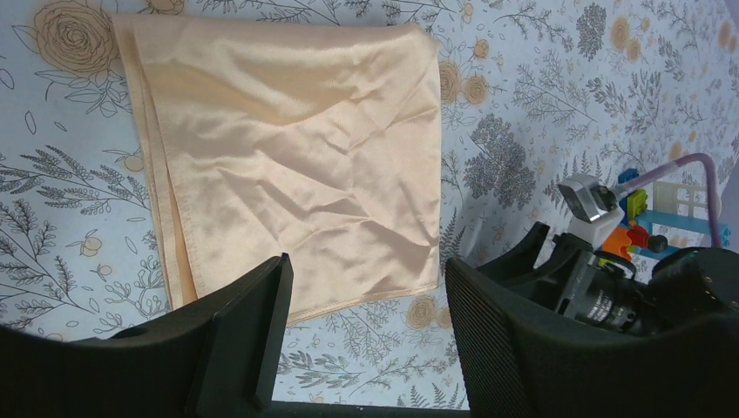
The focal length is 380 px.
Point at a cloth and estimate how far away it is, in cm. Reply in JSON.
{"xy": [288, 112], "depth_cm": 28.9}
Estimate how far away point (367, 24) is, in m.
0.305
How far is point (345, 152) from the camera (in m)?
0.320
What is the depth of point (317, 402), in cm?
36.6
